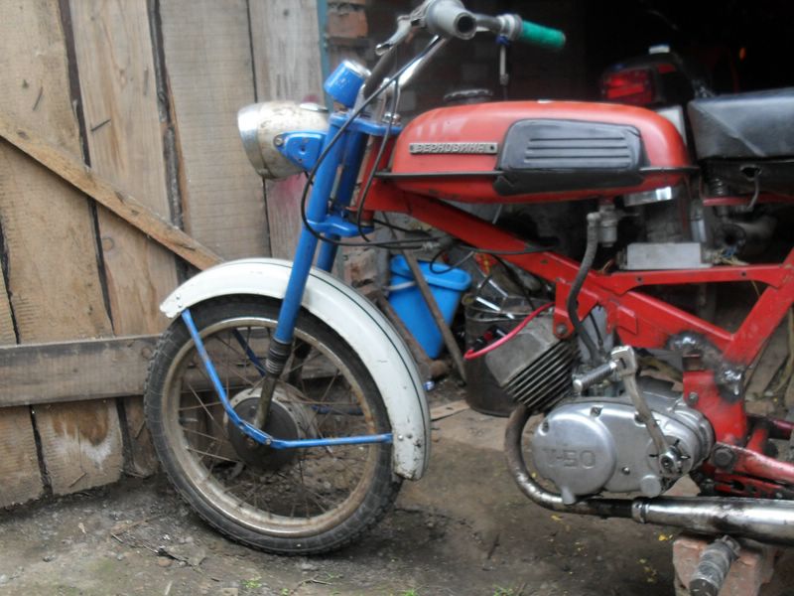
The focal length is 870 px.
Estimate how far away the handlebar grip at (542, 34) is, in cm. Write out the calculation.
Endpoints: (520, 30), (565, 43)
Actual span ≈ 8.9 cm
Span in pixels = √((565 − 520)² + (43 − 30)²) = 47 px
Depth = focal length × actual span / span in pixels = 870 × 8.9 / 47 = 164.7 cm
